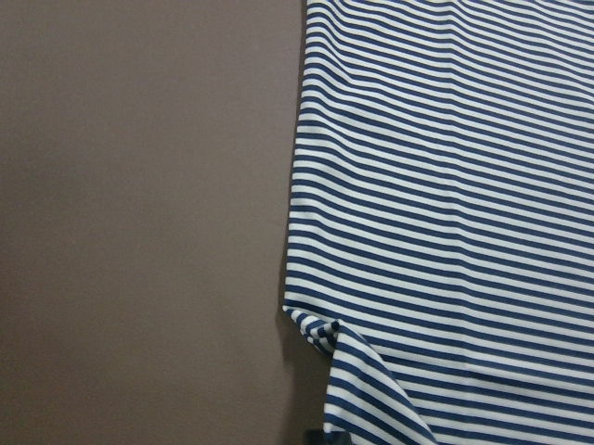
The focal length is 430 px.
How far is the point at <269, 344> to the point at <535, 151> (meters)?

The point at <269, 344> and the point at <535, 151> are 0.186m apart.

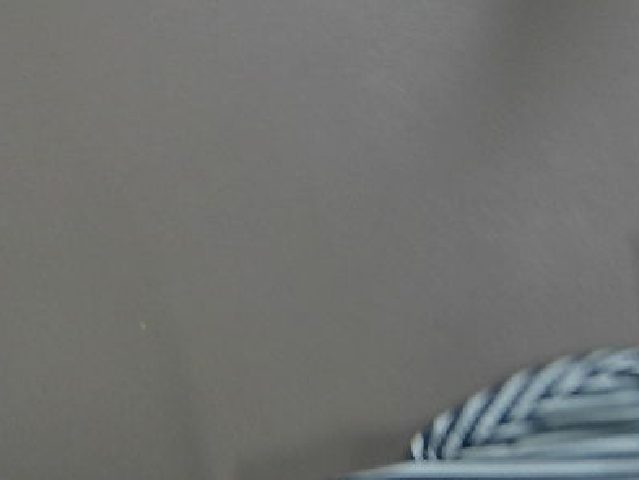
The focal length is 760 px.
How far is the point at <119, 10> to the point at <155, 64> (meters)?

The point at <119, 10> and the point at <155, 64> are 0.032m apart.

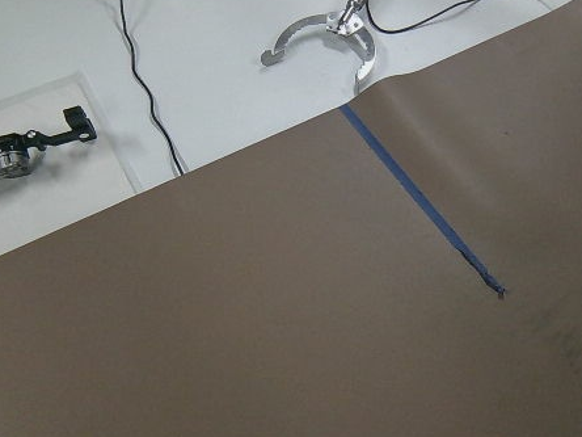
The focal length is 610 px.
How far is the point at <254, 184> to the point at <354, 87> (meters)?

The point at <254, 184> and the point at <354, 87> are 0.273m apart.

